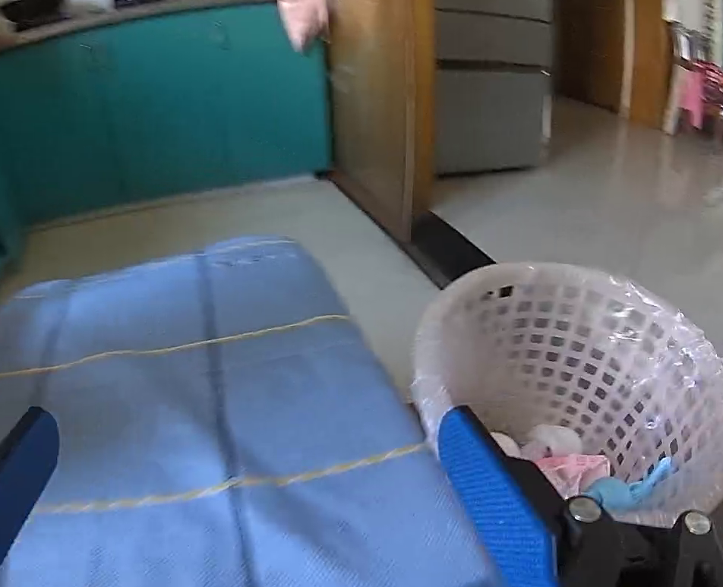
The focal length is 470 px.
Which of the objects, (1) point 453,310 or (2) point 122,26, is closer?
(1) point 453,310

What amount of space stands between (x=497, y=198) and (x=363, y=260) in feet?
2.55

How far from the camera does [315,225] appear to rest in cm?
155.9

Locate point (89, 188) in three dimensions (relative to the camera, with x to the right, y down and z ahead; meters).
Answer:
(-1.001, -0.400, 1.505)

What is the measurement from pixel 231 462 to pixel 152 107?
5.094 feet

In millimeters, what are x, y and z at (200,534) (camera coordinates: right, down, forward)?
(-87, 144, 239)

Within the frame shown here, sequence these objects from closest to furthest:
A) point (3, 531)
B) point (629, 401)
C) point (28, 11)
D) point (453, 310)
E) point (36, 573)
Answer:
point (3, 531) < point (36, 573) < point (453, 310) < point (629, 401) < point (28, 11)

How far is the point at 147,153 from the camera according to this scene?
5.051ft

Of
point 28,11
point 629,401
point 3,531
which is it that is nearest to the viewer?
point 3,531

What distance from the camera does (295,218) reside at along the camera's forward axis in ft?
5.27

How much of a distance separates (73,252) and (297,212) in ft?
2.65

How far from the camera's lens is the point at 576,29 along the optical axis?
3.83 m

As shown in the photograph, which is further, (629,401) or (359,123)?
(359,123)

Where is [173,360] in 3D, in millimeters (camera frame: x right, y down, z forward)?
(-155, 57, 366)

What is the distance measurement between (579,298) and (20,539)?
50.3 cm

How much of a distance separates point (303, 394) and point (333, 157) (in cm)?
166.7

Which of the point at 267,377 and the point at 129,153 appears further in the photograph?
the point at 129,153

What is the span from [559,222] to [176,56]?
1544 millimetres

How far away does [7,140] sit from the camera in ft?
4.12

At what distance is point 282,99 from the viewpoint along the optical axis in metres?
1.66

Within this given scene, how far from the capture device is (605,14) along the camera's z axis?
134.77 inches

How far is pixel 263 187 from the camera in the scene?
1826 mm

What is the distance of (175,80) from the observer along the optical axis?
144.5 cm
